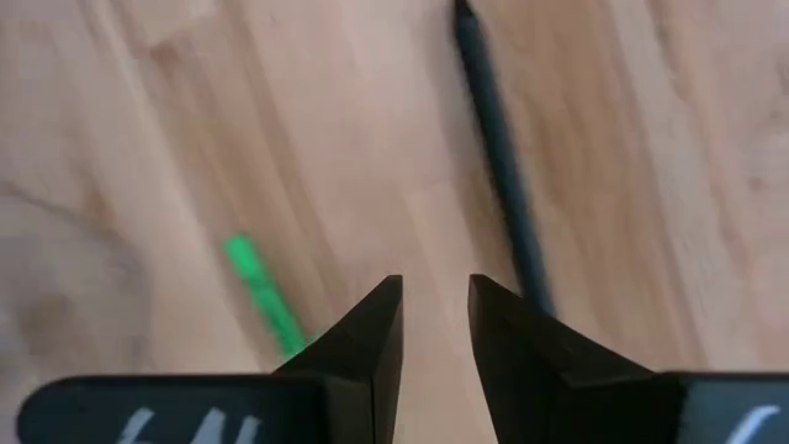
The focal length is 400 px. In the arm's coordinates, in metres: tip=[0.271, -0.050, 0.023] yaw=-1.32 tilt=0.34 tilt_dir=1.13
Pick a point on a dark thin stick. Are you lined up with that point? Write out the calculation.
Dark thin stick: pixel (499, 152)
Going straight down, the gripper lands at: (459, 258)
Error right in the image ~ 0.014 m
Error up in the image ~ 0.038 m
Image right, in the arm's axes = (cos(yaw), sin(yaw)) = (cos(-1.32), sin(-1.32)) = (0.248, -0.969)
Image up, in the arm's axes = (-sin(yaw), cos(yaw)) = (0.969, 0.248)
Move = error right * image right + error up * image up = 0.014 * (0.248, -0.969) + 0.038 * (0.969, 0.248) = (0.040, -0.004) m
New position = tip + move = (0.271, -0.050) + (0.040, -0.004) = (0.311, -0.054) m
Length of the move = sqrt(0.040**2 + (-0.004)**2) = 0.040 m
Lined up (within 0.02 m)? 0.040 >= 0.02, so no
